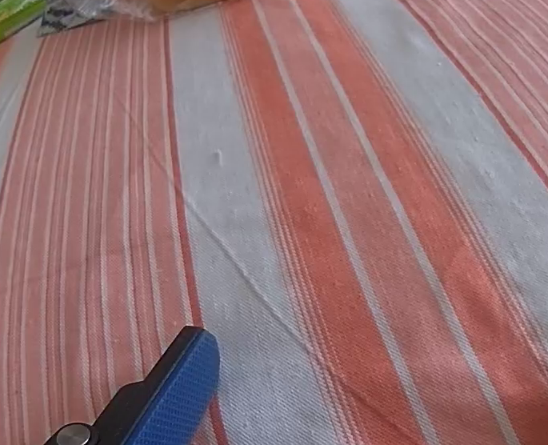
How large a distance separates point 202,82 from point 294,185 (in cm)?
7.3

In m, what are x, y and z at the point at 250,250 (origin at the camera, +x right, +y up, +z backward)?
(-0.007, -0.008, -0.143)

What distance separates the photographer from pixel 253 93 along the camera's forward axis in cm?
18.6

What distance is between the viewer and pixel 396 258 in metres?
0.130

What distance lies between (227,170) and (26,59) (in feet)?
0.583

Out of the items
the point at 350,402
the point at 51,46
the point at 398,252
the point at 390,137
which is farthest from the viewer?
the point at 51,46

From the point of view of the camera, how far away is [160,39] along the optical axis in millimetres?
227

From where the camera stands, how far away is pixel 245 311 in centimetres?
13.2

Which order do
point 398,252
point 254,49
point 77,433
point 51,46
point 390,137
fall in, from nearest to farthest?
point 77,433 → point 398,252 → point 390,137 → point 254,49 → point 51,46

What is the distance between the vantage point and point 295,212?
0.484 ft

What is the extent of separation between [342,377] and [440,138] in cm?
8.4

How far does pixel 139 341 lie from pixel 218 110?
0.092 m

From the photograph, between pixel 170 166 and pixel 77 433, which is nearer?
pixel 77 433

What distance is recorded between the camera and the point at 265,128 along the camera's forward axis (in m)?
0.172

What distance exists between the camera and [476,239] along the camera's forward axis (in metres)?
0.127

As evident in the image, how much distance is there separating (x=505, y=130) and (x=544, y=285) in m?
0.059

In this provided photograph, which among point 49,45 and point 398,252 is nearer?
point 398,252

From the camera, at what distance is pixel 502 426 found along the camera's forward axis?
0.320 ft

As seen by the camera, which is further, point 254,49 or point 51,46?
point 51,46

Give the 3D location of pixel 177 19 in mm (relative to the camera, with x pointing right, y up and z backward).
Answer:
(-54, 101, -235)

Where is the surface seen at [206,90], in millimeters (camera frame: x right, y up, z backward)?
(-29, 52, -193)

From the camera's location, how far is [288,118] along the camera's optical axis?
0.565ft

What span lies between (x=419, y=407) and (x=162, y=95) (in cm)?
15.4
